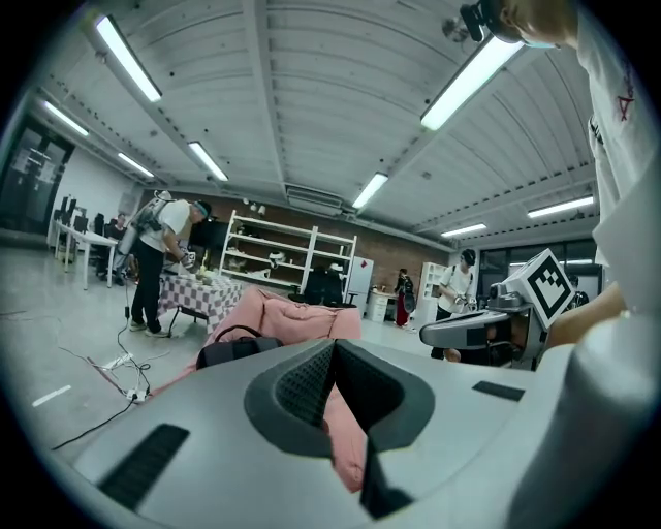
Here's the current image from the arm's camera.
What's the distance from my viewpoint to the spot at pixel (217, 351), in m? roughly 0.324 m
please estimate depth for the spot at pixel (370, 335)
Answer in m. roughly 2.788 m
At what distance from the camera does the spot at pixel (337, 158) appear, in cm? roughly 237.6 cm
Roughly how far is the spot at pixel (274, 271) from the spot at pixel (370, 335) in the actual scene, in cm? roughly 259.3 cm
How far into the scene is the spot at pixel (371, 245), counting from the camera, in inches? roughly 174.6 in
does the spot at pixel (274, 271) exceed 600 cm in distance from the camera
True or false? false
